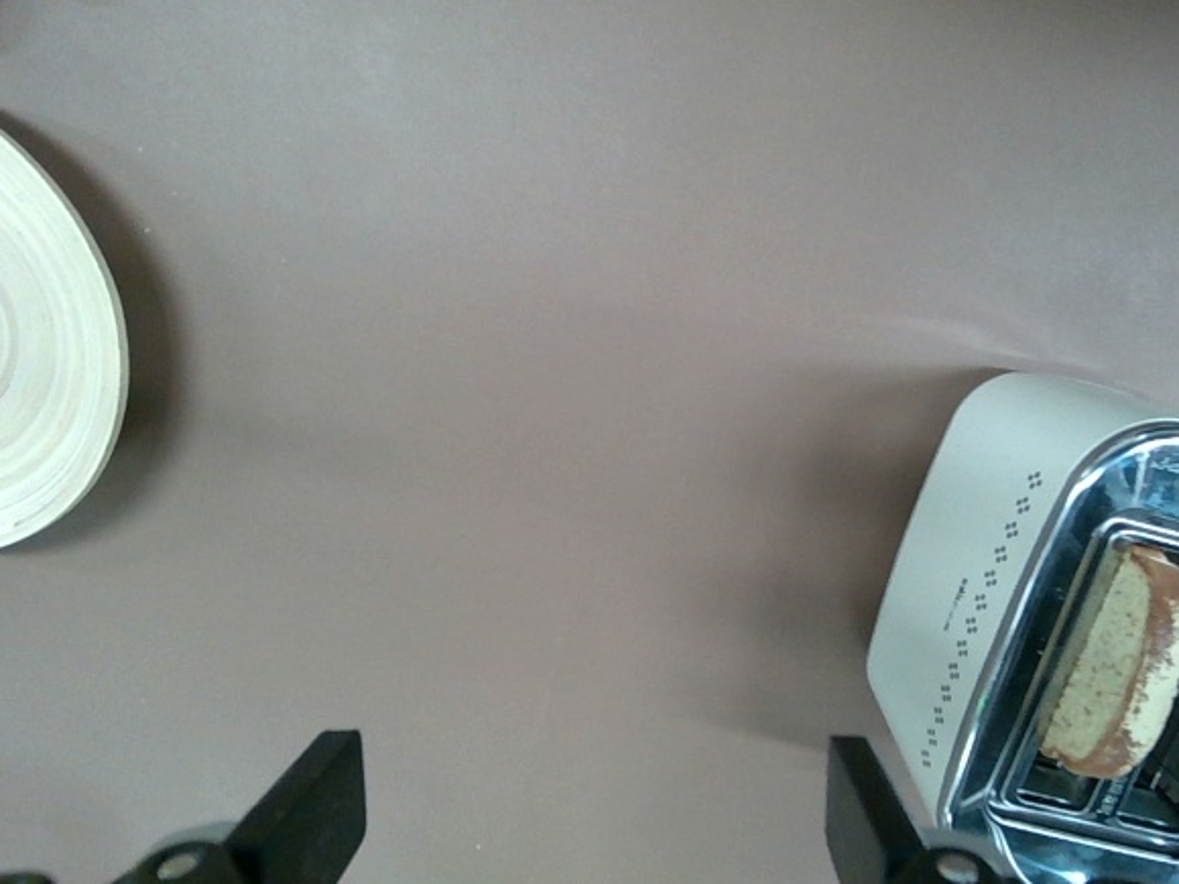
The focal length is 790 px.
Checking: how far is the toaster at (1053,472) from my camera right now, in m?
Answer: 0.359 m
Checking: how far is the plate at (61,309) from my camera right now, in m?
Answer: 0.481 m
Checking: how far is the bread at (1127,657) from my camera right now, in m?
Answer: 0.326 m
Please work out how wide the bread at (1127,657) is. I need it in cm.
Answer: 4.9 cm
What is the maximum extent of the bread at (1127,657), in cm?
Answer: 10.1 cm
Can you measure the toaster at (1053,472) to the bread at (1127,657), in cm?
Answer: 8.5 cm
